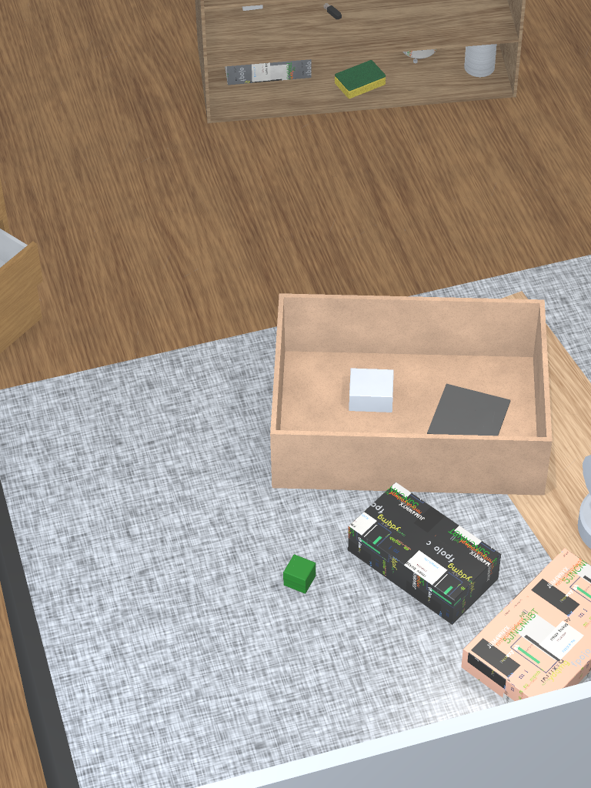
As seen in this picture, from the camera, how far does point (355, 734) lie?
2.53 m

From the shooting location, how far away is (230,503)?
9.076 feet

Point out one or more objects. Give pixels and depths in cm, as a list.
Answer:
- block (299,573): 264.9 cm

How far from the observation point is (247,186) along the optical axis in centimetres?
442.2

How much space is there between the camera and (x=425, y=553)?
2.64 m

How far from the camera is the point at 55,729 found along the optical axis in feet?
7.66

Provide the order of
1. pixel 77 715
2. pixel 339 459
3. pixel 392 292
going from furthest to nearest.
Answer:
pixel 392 292
pixel 339 459
pixel 77 715

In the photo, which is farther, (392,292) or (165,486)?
(392,292)

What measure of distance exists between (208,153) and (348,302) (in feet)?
5.61

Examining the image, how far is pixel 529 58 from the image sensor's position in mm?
4693

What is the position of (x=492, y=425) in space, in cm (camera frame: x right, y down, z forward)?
(28.1, 4.6, 284.2)

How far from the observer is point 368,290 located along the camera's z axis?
4215 millimetres

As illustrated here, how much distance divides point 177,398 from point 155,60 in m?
1.98

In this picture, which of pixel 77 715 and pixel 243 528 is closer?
pixel 77 715

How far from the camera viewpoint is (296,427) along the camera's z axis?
2.85 meters

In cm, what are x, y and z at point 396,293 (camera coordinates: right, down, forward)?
(21.4, -21.2, 420.8)

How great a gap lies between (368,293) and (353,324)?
132.4 cm

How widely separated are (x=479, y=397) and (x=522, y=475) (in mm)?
181
